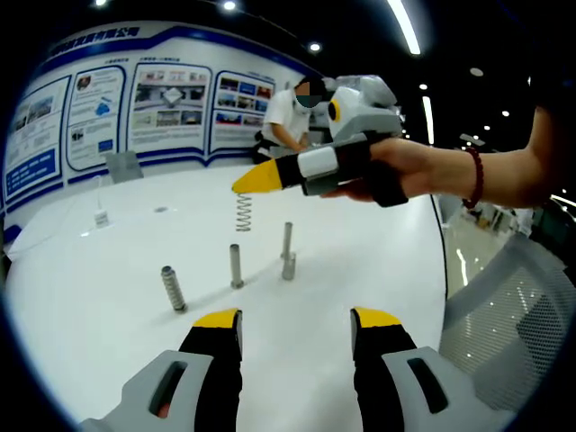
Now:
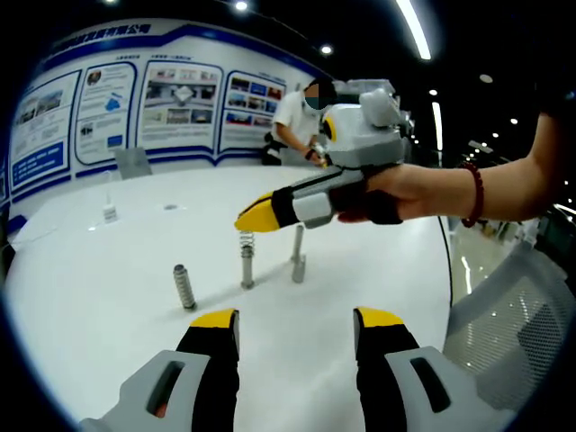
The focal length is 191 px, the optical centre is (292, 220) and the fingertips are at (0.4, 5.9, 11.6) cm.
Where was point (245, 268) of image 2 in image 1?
[234, 267]
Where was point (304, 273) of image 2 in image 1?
[294, 270]
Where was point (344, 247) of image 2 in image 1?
[336, 241]
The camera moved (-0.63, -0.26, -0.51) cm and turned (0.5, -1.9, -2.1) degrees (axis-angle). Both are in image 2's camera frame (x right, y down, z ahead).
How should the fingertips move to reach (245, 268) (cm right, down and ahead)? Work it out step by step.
Same point in image 1: (234, 267)
Lens distortion: small
With the camera's turn undone = (234, 267) rotated by (-0.5, 1.9, 2.1) degrees = (239, 266)
Parallax in x = 239 - 245 = -6 px, too small to triangulate
Depth ~ 21.7 cm
Right of the camera ~ -5.6 cm
Down from the camera ~ 5.7 cm
From the fingertips = (right, down, depth) - fingertips = (-5.6, 5.7, 21.7) - (0.4, 5.9, 11.6) = (-6.0, -0.2, 10.1) cm
Would closing now pinch that exact spot? no
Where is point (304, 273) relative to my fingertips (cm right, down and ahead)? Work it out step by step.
Same point in image 1: (294, 270)
Lens distortion: small
With the camera's turn undone = (294, 270) rotated by (-0.5, 1.9, 2.1) degrees = (298, 272)
Parallax in x = 298 - 304 = -6 px, too small to triangulate
Depth ~ 27.2 cm
Right of the camera ~ 1.7 cm
Down from the camera ~ 7.7 cm
From the fingertips = (right, down, depth) - fingertips = (1.7, 7.7, 27.2) - (0.4, 5.9, 11.6) = (1.3, 1.8, 15.6) cm
Would closing now pinch that exact spot? no
